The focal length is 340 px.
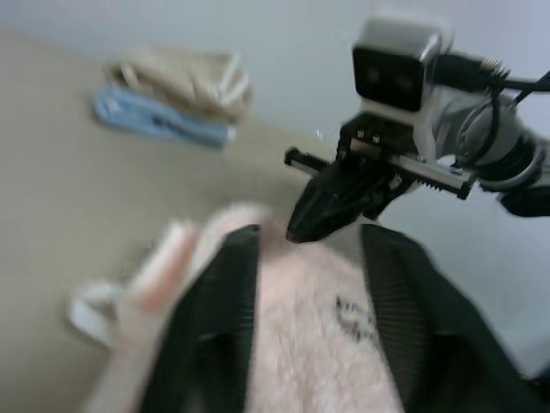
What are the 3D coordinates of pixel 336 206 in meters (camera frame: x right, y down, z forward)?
(0.032, -0.001, 0.180)

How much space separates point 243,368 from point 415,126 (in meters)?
0.18

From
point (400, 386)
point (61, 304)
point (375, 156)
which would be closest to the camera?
point (400, 386)

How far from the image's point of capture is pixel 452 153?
28.7 cm

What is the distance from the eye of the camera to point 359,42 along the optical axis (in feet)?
0.58

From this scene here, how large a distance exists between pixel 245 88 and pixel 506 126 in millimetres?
253

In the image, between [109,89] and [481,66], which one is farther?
[109,89]

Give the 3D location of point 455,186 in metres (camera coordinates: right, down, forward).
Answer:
(0.094, -0.012, 0.176)

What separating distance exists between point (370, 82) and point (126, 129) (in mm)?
259

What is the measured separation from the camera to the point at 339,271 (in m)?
0.25

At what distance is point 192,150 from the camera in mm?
372

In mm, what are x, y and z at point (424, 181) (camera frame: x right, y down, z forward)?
(84, -15, 189)

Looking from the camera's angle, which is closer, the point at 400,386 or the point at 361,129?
the point at 400,386

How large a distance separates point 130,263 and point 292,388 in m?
0.11

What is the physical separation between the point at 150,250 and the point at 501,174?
29.0 centimetres

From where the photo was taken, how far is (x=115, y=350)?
0.14 meters

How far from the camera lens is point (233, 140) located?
0.45 m

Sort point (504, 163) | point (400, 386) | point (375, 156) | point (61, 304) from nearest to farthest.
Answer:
point (400, 386) → point (61, 304) → point (375, 156) → point (504, 163)

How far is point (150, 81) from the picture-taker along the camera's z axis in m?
0.34

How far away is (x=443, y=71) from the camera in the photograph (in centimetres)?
18.7

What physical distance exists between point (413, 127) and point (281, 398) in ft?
0.54

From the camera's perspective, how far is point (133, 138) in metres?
0.34

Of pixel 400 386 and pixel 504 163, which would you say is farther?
pixel 504 163
